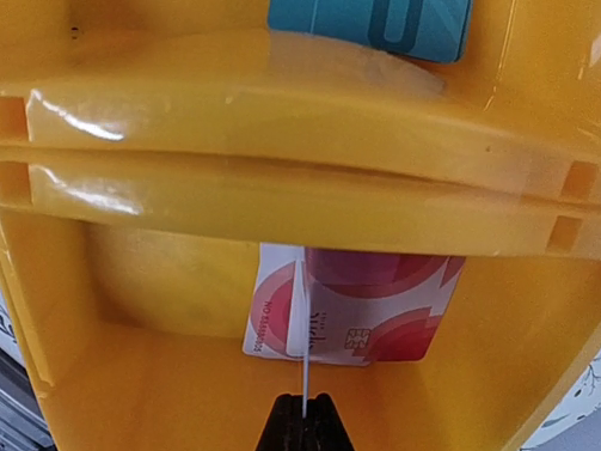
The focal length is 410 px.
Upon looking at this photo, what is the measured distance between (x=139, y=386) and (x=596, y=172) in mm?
156

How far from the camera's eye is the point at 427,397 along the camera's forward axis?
147 millimetres

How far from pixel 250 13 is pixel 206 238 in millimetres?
78

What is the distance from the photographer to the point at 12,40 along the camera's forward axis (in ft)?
0.255

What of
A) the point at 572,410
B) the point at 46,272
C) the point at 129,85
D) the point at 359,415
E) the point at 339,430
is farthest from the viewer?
the point at 572,410

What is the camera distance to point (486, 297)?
0.121 meters

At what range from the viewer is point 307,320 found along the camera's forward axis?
14.6 centimetres

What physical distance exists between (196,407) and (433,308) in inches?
3.76

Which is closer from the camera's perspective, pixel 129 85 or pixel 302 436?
pixel 129 85

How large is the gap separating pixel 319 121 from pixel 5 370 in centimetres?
24.7

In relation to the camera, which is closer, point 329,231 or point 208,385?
point 329,231

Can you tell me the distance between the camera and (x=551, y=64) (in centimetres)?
8.7

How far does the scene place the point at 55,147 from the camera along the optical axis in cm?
4.8

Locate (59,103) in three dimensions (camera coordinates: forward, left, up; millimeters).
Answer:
(44, 31, 15)

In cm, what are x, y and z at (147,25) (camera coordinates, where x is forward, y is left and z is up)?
(10.6, 4.6, 6.0)

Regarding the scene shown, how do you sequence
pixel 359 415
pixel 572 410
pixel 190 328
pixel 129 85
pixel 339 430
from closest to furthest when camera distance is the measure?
pixel 129 85
pixel 339 430
pixel 359 415
pixel 190 328
pixel 572 410

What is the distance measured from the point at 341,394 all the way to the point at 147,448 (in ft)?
0.244

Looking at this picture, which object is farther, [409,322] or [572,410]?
[572,410]

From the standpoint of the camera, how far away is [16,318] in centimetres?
10.8

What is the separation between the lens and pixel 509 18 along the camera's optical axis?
10.5cm

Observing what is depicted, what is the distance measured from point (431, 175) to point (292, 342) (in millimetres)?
115

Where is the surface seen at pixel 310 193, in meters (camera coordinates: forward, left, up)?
(0.053, -0.001, 0.004)

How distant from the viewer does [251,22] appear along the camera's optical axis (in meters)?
0.108
